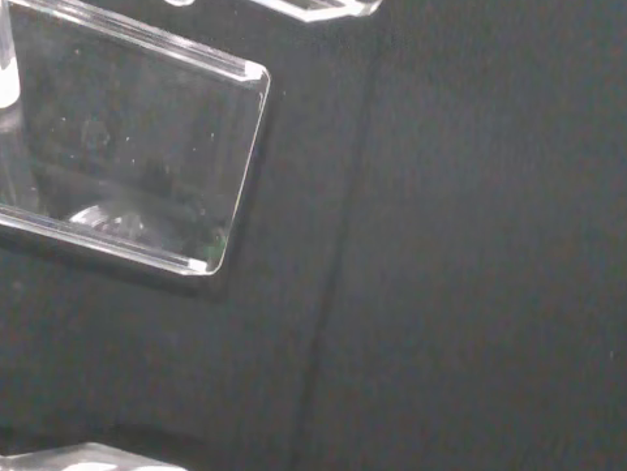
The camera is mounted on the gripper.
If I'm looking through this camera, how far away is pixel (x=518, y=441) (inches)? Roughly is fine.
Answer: about 13 in
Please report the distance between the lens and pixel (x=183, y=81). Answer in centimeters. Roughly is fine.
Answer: about 34 cm
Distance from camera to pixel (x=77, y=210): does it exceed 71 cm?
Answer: no
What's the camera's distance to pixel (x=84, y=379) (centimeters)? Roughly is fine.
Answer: about 30 cm
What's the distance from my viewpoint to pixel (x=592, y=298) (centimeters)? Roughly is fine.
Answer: about 37 cm
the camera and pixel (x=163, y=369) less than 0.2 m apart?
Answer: no
